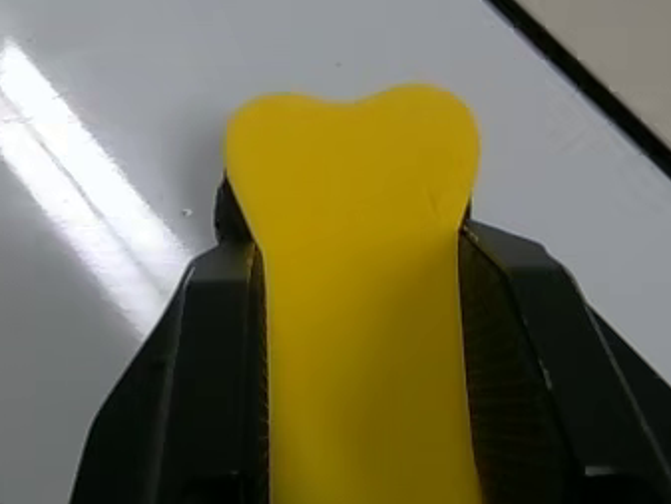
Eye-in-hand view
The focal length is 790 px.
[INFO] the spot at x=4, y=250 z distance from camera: 116 millimeters.
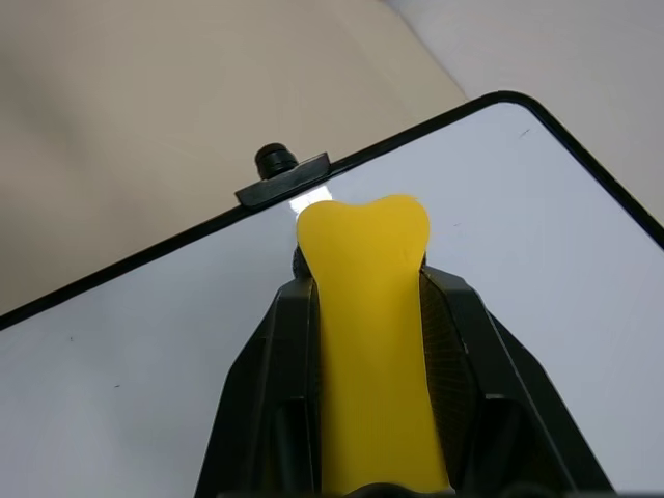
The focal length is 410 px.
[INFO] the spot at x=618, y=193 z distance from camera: 120 millimeters.
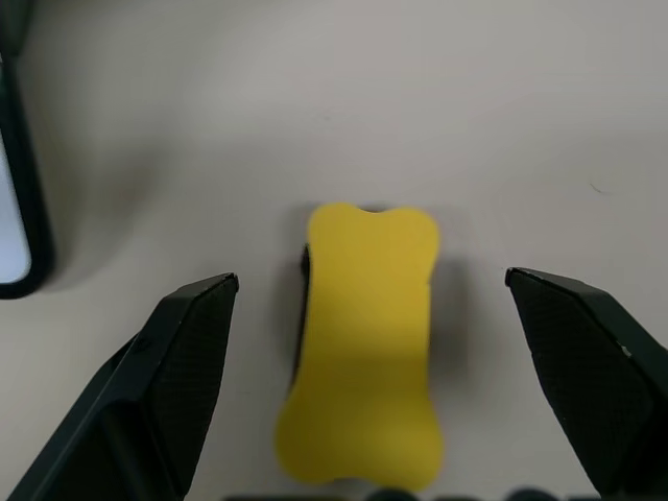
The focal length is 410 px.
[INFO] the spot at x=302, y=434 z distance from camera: 91 millimeters.
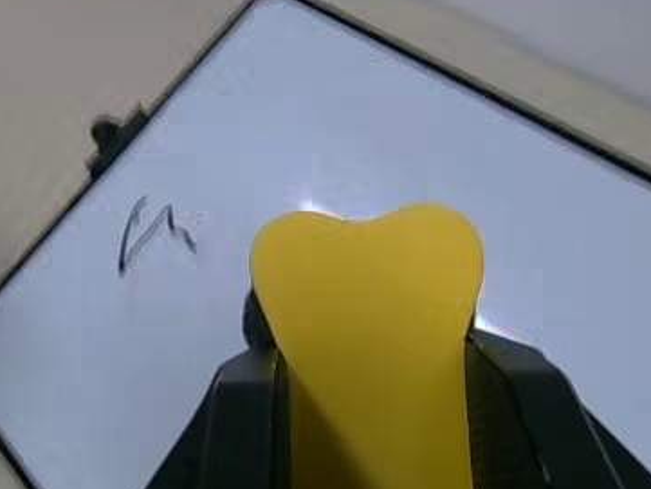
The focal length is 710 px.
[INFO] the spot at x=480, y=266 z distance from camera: 104 millimeters.
